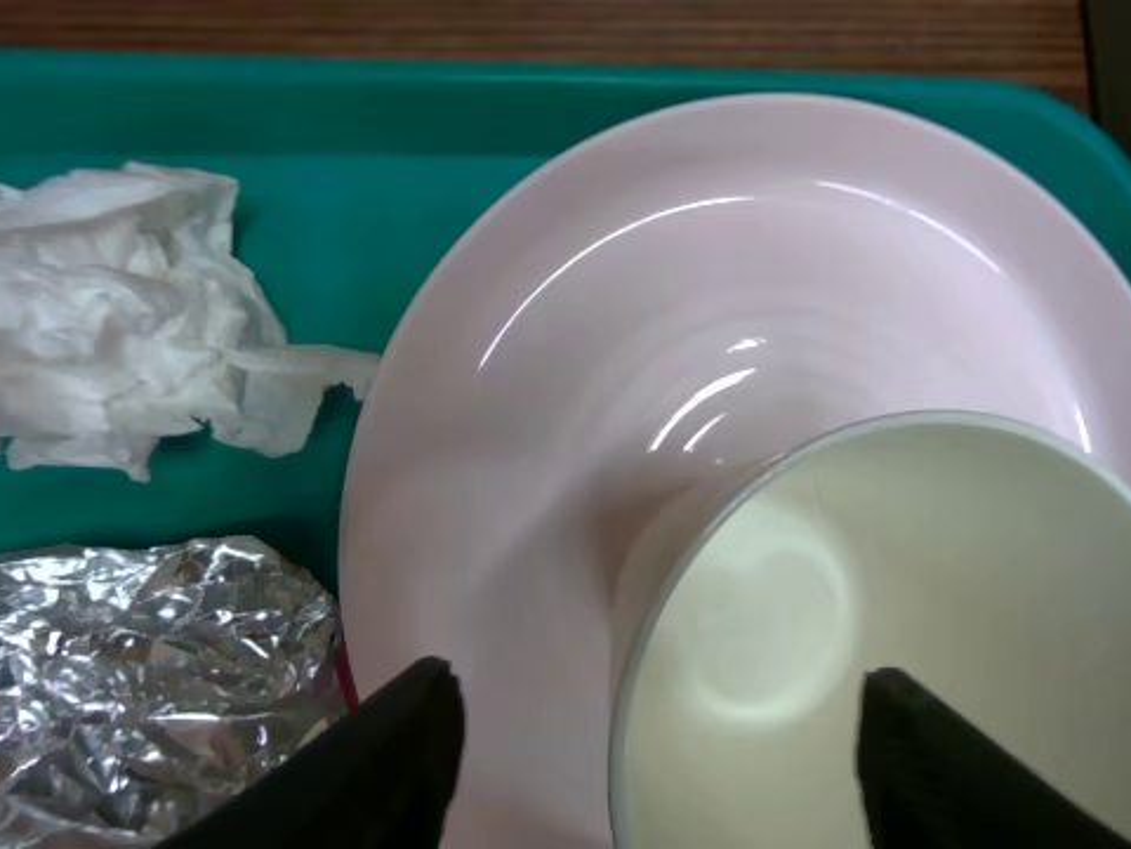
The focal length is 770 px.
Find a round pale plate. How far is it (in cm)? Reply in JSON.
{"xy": [778, 270], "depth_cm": 17.5}
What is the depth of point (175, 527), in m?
0.151
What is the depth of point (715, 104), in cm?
16.0
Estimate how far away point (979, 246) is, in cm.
17.8
